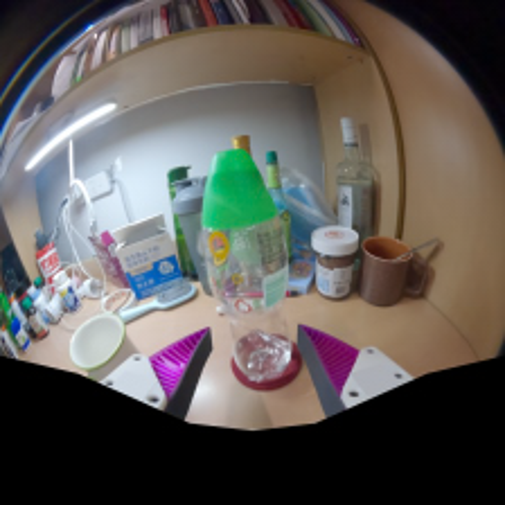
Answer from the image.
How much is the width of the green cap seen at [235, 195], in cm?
4.1 cm
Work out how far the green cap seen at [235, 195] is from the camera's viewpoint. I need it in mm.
121 mm
